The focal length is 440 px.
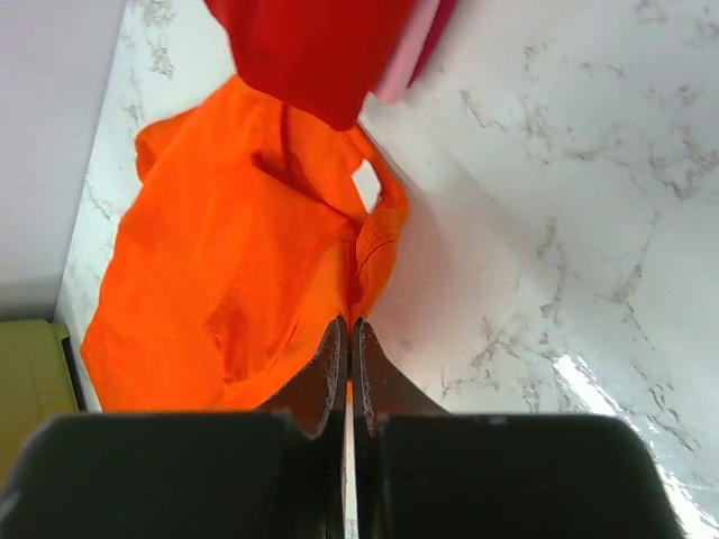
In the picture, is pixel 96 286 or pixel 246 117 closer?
pixel 246 117

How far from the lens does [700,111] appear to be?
140 millimetres

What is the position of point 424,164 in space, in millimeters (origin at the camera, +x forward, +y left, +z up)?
(213, -32, 52)

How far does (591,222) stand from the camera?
0.164m

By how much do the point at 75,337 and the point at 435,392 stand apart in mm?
672

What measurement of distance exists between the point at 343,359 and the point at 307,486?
2.24 inches

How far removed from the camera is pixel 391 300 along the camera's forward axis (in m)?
0.235

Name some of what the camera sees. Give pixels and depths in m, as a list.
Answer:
- white neck label [366, 184]: 0.231 m

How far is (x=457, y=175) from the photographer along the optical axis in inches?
7.94

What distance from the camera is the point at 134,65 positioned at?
44.7cm

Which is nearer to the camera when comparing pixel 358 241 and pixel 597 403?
pixel 597 403

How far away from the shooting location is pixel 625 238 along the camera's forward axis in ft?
0.515

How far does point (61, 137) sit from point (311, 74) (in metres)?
0.502

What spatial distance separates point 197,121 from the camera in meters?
0.320

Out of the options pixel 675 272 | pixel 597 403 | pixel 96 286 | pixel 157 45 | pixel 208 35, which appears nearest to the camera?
pixel 675 272

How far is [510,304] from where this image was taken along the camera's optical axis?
0.189 metres

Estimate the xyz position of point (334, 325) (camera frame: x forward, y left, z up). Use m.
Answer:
(0.141, 0.007, -0.017)

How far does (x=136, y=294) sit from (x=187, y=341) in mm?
105
